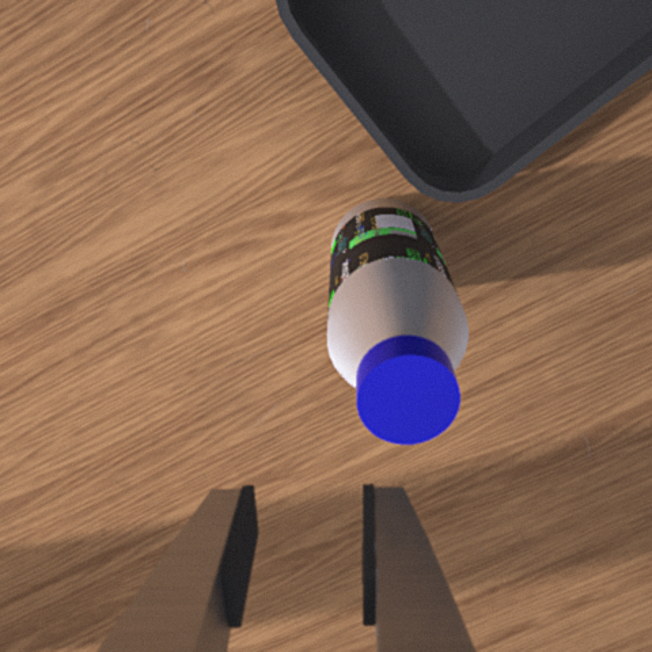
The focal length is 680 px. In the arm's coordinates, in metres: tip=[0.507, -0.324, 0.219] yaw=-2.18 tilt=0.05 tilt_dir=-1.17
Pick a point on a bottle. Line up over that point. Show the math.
Bottle: at (395, 322)
Spot straight below the gripper: (328, 226)
Error right in the picture ≈ 0.023 m
Error up in the picture ≈ 0.004 m
Picture right, in the arm's axes = (cos(yaw), sin(yaw)) = (cos(-2.18), sin(-2.18)) = (-0.572, -0.820)
Picture up, in the arm's axes = (-sin(yaw), cos(yaw)) = (0.820, -0.572)
Move = error right × picture right + error up × picture up = 0.023 × (-0.572, -0.820) + 0.004 × (0.820, -0.572) = (-0.010, -0.021) m
Target = tip + move = (0.507, -0.324) + (-0.010, -0.021) = (0.497, -0.345) m
Length of the move = √((-0.010)² + (-0.021)²) = 0.023 m
Lined up already (within 0.02 m)? 0.023 ≥ 0.02, so no
